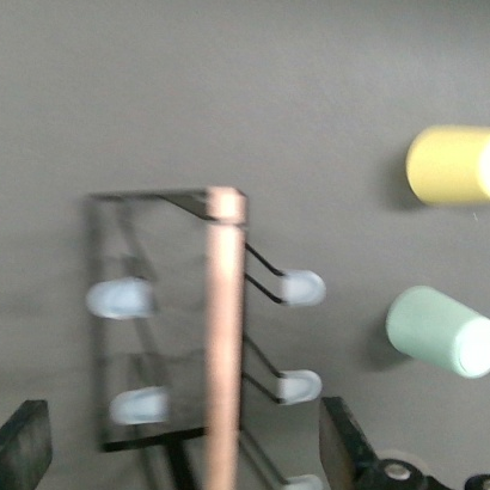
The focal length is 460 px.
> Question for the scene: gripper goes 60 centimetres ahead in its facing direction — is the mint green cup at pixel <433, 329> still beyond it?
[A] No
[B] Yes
[A]
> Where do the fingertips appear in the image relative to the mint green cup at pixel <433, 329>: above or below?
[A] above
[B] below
[B]
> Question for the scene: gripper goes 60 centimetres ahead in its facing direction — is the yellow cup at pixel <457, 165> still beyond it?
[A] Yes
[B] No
[B]
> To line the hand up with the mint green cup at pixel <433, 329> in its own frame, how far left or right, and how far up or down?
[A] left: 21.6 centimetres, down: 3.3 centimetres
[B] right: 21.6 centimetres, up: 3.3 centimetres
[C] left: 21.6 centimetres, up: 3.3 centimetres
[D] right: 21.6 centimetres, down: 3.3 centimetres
[D]
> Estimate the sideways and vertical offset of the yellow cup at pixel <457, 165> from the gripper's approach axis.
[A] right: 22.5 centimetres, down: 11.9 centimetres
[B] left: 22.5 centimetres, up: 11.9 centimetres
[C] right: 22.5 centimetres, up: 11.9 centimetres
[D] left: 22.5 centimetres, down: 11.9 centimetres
[C]
